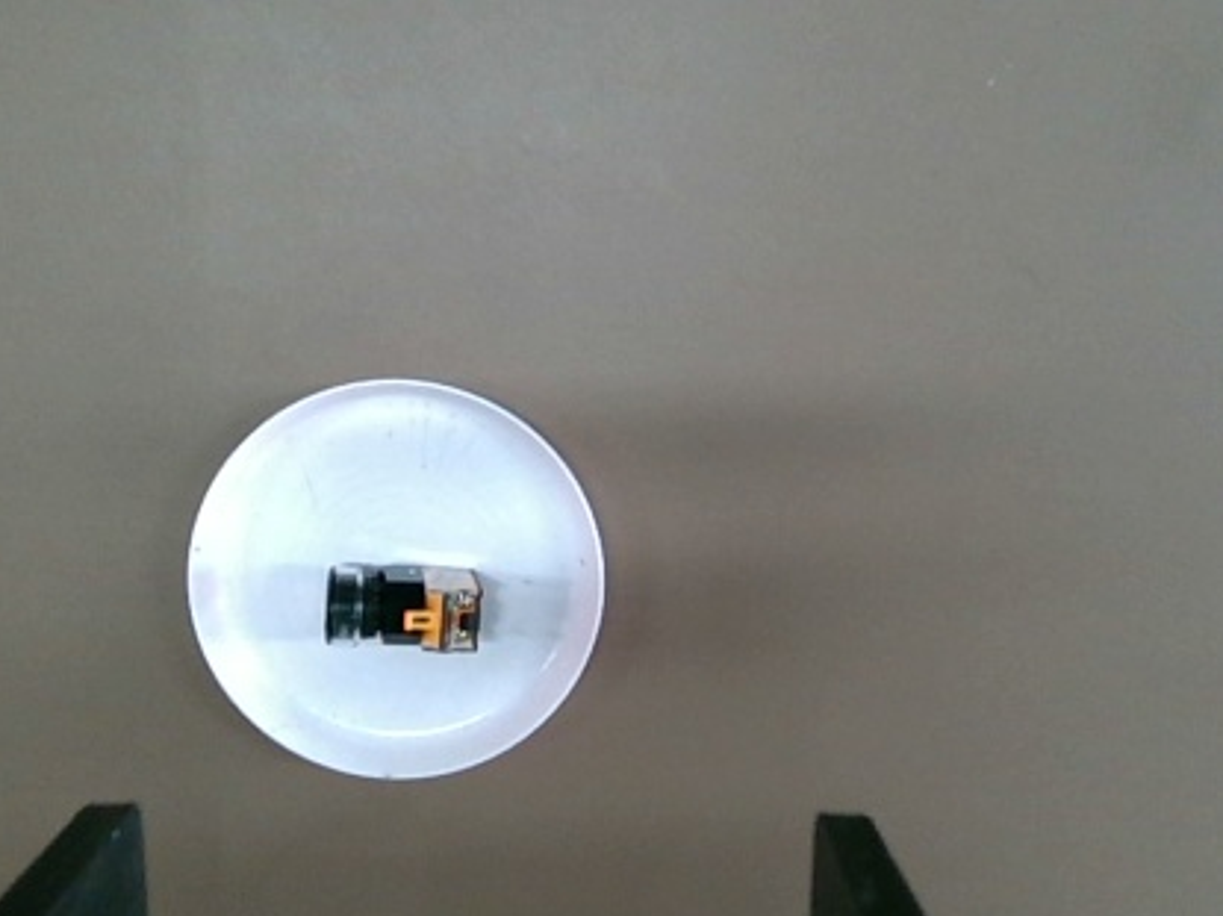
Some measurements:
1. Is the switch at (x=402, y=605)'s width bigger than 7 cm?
no
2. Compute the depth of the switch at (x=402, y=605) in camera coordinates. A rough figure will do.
0.49 m
